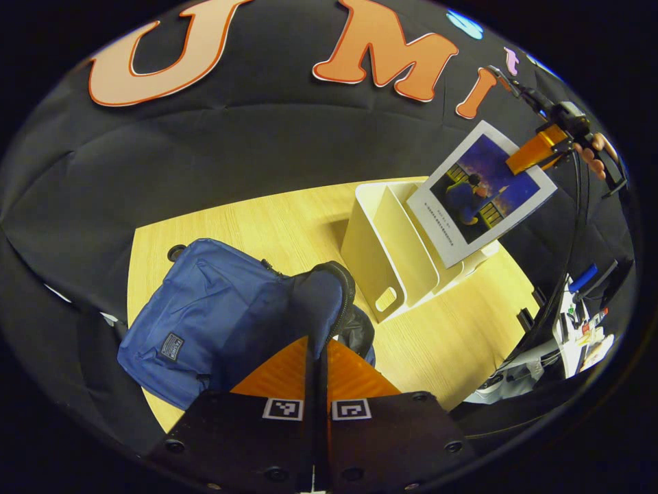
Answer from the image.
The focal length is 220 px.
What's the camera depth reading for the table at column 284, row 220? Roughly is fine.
57 centimeters
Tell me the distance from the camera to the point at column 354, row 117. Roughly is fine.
46 centimeters
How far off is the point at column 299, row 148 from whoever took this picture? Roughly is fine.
49 centimeters
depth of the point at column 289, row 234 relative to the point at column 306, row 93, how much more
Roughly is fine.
20 centimeters
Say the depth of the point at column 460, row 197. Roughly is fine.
33 centimeters
